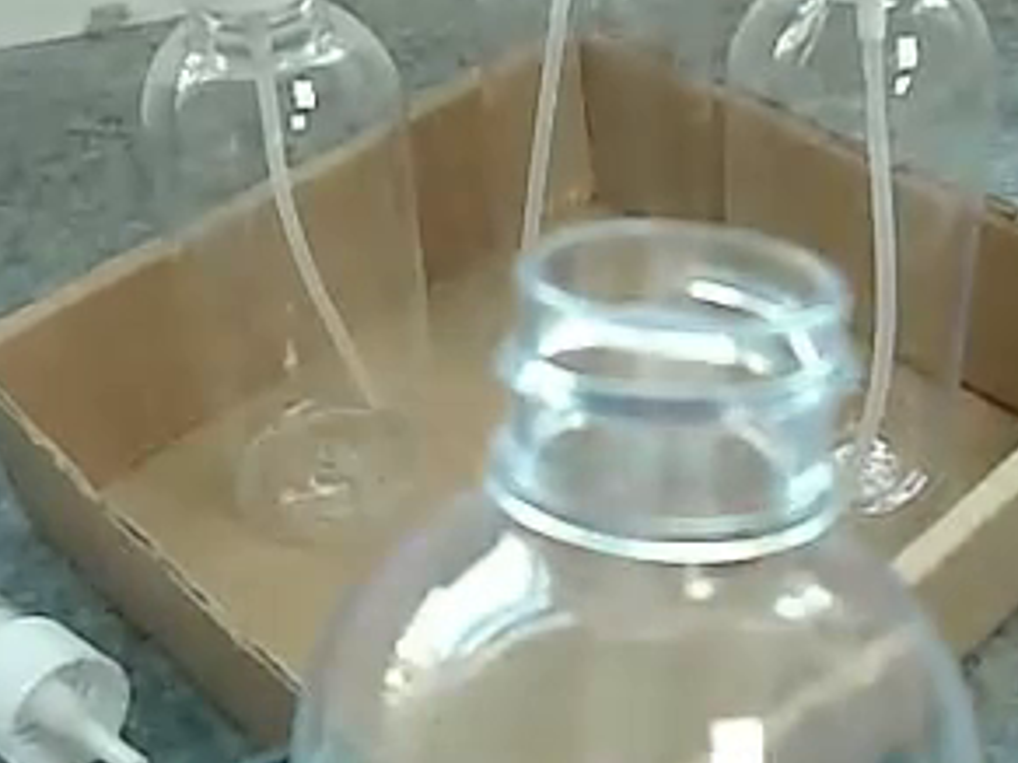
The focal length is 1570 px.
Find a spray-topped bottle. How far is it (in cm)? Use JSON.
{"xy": [869, 43], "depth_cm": 23.3}
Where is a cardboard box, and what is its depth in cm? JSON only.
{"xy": [89, 386], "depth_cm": 28.6}
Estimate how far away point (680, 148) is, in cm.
30.3
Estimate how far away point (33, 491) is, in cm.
27.8
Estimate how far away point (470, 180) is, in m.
0.329
